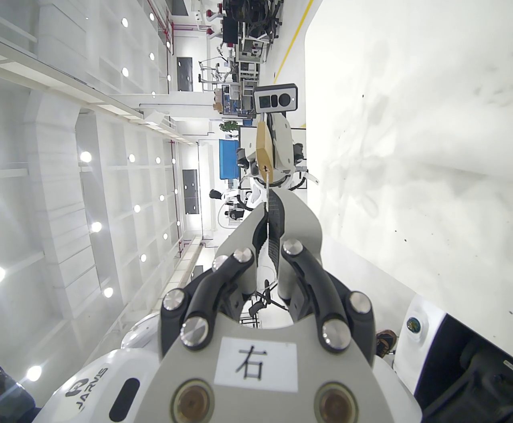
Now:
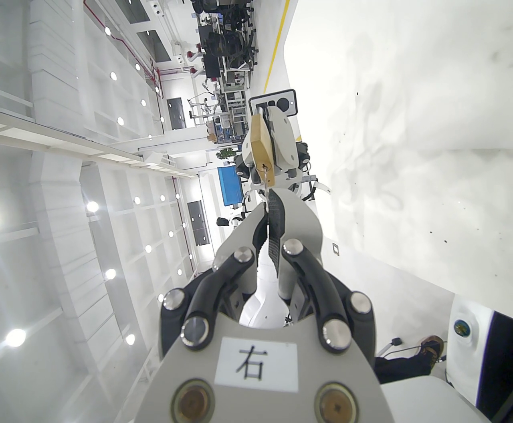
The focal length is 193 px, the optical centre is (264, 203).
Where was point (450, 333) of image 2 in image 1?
[403, 328]
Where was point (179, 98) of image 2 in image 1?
[190, 58]
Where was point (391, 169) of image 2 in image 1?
[377, 173]
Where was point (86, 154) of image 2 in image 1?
[85, 101]
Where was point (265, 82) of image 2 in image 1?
[283, 59]
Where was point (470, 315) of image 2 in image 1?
[423, 315]
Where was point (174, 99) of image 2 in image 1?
[184, 57]
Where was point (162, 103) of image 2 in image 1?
[172, 61]
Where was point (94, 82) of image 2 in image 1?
[103, 25]
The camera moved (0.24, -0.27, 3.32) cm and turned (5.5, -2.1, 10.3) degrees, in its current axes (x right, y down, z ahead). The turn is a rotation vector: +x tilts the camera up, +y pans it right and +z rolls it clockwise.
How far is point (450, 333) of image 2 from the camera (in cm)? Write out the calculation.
Match in image 1: (403, 328)
Lens distortion: too large to triangulate
Estimated depth ≈ 54.9 cm
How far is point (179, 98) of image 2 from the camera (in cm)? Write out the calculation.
Match in image 1: (190, 58)
Lens distortion: too large to triangulate
Estimated depth ≈ 613.8 cm
